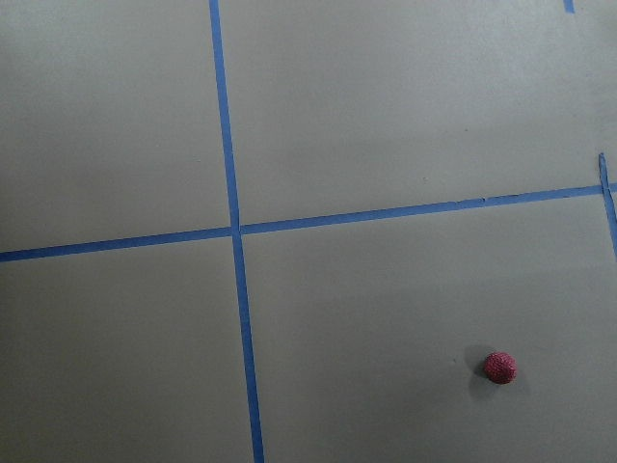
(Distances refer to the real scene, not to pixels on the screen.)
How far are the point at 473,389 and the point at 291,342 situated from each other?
0.190m

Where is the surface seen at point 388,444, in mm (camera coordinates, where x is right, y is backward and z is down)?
(79, -445, 208)

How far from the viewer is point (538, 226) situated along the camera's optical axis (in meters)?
0.475

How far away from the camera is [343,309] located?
1.510 feet

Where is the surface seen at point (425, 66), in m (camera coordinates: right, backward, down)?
(0.128, -0.494, -0.185)

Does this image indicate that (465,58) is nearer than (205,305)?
No

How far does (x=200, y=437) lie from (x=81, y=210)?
0.855ft

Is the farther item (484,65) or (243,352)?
(484,65)

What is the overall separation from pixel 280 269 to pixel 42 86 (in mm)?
324

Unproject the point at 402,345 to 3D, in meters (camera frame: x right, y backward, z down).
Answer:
(0.095, -0.457, 0.114)

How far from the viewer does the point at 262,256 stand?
1.525 feet

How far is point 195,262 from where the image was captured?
0.463m

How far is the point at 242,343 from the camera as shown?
45.4cm

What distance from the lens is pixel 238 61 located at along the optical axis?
49.0 cm

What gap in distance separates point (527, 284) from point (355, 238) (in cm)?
18.6

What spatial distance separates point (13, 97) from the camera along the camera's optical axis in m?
0.480

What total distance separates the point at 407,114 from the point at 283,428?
0.351m

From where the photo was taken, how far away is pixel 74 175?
0.471m

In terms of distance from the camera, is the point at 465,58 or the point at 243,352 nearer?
the point at 243,352

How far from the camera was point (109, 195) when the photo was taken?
1.539 ft

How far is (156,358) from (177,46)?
33.2 cm
